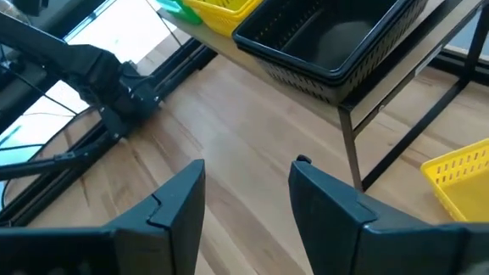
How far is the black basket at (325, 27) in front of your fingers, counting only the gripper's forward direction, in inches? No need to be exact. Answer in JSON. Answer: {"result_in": 8}
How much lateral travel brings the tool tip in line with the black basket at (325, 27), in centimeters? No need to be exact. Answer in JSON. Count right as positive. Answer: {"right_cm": 10}
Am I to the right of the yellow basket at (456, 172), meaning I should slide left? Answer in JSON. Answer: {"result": false}
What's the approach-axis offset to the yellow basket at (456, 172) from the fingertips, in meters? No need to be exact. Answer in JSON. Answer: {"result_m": 0.15}
